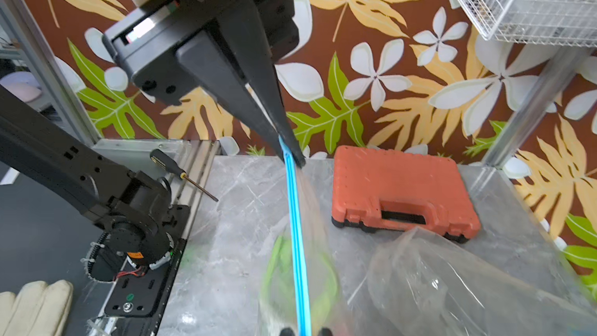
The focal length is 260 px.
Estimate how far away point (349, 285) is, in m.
0.445
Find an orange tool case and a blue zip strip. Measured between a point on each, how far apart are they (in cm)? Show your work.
Orange tool case: at (396, 190), depth ~ 51.6 cm
Blue zip strip: at (308, 330), depth ~ 9.0 cm
Offset across the image ~ 18.9 cm
Depth offset = 51.6 - 9.0 = 42.6 cm
Straight-line distance = sqrt(offset across the image**2 + depth offset**2) = sqrt(18.9**2 + 42.6**2) = 46.6 cm
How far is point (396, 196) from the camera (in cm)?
50.6
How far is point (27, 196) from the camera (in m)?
0.519
